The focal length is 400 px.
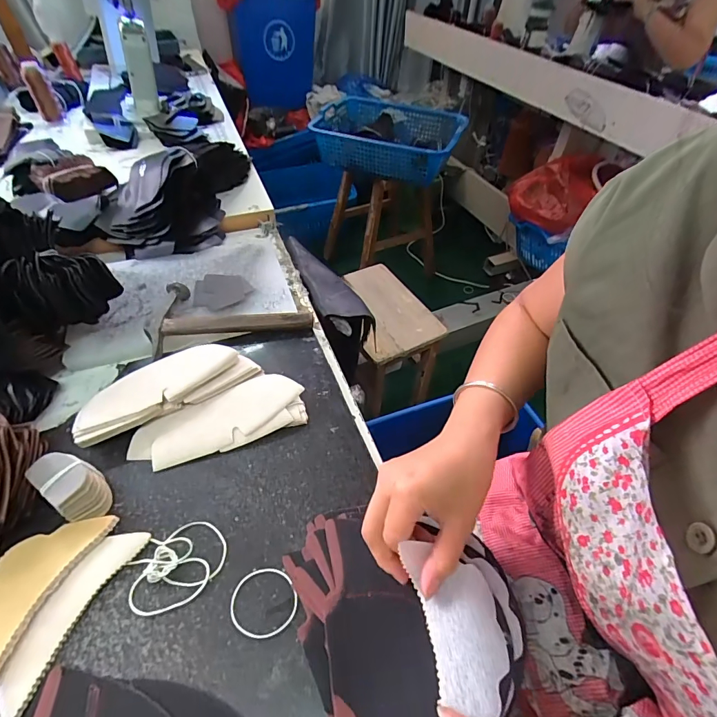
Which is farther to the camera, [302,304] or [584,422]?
[302,304]

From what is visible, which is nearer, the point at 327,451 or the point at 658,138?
the point at 327,451

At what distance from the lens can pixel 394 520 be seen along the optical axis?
11.11 inches

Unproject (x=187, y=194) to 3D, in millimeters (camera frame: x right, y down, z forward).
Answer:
(-276, -264, 644)

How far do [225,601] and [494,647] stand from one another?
0.700 ft

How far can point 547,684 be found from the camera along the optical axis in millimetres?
322

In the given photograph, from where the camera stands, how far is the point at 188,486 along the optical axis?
397mm

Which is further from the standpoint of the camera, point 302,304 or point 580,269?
point 302,304

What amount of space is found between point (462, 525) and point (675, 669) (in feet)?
0.41

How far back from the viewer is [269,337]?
532mm

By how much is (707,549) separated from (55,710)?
16.47 inches

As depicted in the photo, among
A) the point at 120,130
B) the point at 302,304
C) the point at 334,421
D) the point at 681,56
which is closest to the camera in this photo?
the point at 334,421

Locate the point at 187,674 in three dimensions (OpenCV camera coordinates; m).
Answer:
(-0.129, 0.238, 0.301)

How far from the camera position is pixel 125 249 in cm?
63.3

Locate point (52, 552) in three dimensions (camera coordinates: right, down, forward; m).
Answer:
(-0.260, 0.165, 0.339)

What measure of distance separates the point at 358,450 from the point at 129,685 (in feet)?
0.85

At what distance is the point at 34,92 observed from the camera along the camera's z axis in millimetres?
897

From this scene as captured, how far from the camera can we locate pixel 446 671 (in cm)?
26.1

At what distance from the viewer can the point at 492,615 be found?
279mm

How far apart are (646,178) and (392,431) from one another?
23.93 inches

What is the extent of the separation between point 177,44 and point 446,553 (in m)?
1.68

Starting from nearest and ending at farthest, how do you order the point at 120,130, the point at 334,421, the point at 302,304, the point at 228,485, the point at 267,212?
the point at 228,485 → the point at 334,421 → the point at 302,304 → the point at 267,212 → the point at 120,130

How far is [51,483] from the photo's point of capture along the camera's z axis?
351 millimetres
